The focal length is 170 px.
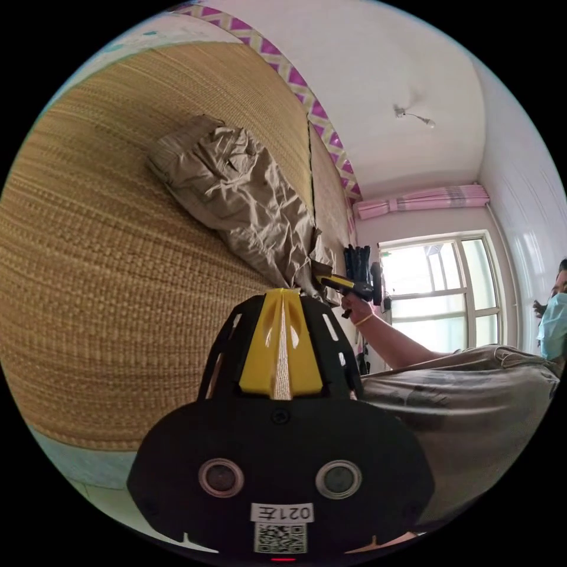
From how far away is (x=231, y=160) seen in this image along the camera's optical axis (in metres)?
0.220

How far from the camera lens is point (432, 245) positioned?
1.588m

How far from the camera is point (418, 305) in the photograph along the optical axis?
1.616 m

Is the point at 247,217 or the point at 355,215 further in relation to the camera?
the point at 355,215

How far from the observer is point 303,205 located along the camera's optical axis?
49.8 centimetres

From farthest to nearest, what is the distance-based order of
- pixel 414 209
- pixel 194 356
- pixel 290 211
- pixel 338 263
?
pixel 414 209 → pixel 338 263 → pixel 290 211 → pixel 194 356

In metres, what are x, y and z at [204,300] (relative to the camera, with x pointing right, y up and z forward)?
(-0.124, -0.018, 0.238)

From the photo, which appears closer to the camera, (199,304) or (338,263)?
(199,304)

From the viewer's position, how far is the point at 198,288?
0.231 m

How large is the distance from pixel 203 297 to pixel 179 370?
113 mm

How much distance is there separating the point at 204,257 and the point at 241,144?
229 millimetres

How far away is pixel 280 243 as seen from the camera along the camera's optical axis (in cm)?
34.4

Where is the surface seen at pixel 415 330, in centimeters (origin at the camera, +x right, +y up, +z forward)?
(155.4, -49.9, 158.7)

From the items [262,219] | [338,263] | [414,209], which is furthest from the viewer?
[414,209]

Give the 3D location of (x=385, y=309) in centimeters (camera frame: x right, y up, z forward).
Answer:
(115.2, -24.2, 169.0)

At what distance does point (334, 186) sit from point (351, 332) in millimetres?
1212

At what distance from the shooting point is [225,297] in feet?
0.892

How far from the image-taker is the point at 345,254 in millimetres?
1154

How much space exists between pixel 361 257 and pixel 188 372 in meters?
1.188

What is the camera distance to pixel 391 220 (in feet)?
5.935

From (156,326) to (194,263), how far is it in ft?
0.345

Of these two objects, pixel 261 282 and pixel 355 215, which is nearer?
pixel 261 282

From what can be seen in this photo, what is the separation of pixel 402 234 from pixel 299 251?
205.2 cm
